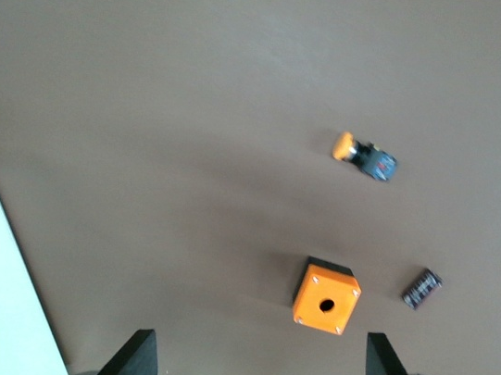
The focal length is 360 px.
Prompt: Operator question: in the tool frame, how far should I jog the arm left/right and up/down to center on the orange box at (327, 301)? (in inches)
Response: 2.7 inches to the right, then 4.3 inches down

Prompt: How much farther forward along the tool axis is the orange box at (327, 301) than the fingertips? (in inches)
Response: 13.2 inches

